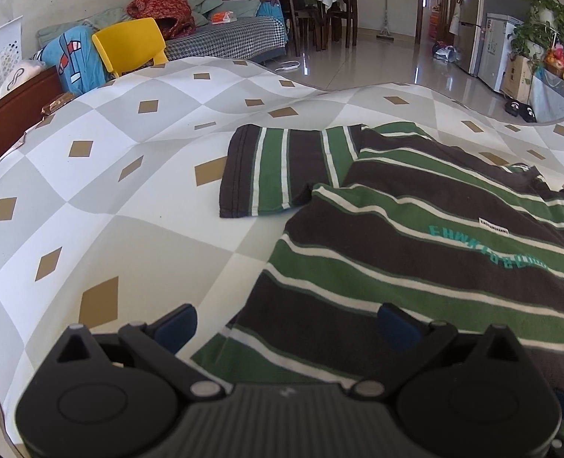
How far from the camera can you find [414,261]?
0.632ft

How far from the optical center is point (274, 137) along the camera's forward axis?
0.345 metres

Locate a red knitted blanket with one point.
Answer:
(162, 7)

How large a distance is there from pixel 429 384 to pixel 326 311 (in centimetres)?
11.6

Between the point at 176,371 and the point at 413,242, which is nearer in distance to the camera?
the point at 176,371

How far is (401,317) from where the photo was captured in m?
0.107

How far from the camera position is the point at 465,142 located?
1.283ft

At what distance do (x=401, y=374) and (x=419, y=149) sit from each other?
294mm

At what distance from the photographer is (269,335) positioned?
162 millimetres

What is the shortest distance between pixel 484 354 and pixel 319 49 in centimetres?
278.5

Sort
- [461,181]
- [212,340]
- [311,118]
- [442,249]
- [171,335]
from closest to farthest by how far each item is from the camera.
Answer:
1. [171,335]
2. [212,340]
3. [442,249]
4. [461,181]
5. [311,118]

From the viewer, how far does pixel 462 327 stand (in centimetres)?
15.2

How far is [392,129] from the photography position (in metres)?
0.332

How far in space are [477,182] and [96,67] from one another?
90.3cm

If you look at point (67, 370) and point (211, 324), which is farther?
point (211, 324)

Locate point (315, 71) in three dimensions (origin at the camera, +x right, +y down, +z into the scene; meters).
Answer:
(0.214, -1.044, 1.623)

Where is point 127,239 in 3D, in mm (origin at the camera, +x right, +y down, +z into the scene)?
(-151, 8, 242)

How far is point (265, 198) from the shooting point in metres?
0.262
